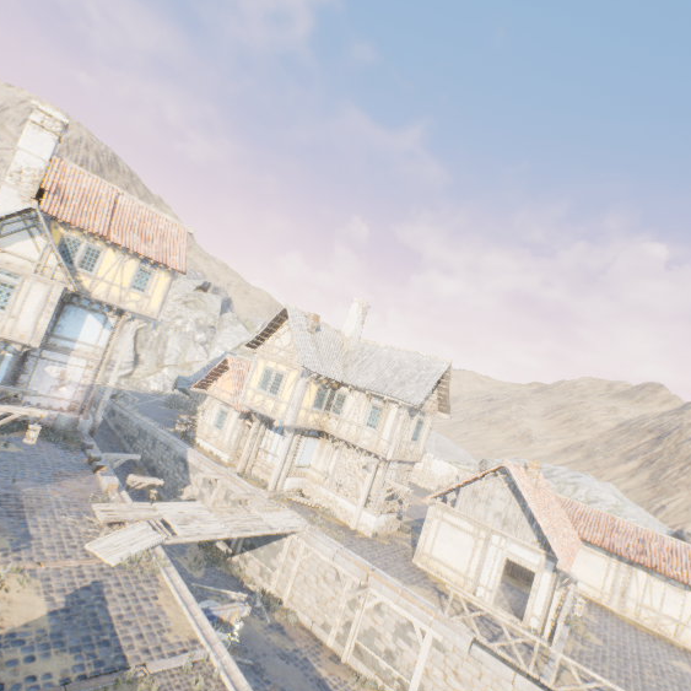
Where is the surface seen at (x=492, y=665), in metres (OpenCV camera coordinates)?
(4.78, 10.41, 12.44)

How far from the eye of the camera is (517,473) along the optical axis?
54.4 ft

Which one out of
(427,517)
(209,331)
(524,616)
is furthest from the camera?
(209,331)

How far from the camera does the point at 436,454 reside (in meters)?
41.4

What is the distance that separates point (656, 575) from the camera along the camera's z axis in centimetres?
2006

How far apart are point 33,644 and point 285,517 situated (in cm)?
1084

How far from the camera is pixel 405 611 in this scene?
14.4 m

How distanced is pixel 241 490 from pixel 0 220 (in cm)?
1630

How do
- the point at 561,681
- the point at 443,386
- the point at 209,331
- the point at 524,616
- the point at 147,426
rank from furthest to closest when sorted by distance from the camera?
the point at 209,331, the point at 147,426, the point at 443,386, the point at 524,616, the point at 561,681

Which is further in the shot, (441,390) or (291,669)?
(441,390)

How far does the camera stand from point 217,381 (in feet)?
88.4

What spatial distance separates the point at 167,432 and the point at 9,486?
13269 mm

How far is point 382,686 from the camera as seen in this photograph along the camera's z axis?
46.1 ft

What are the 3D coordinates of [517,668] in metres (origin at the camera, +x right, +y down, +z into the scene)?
(5.55, 10.44, 12.36)

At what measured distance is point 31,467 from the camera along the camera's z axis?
15.4m

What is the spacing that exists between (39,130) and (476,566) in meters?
28.4

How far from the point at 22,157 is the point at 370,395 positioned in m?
20.3

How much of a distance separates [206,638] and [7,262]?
17.7 meters

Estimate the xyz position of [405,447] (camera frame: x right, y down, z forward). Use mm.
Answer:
(3261, 5531, 20979)

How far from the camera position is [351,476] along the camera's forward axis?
21.5m

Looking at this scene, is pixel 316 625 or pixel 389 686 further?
pixel 316 625

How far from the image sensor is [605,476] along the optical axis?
60793mm

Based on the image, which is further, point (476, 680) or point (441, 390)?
point (441, 390)
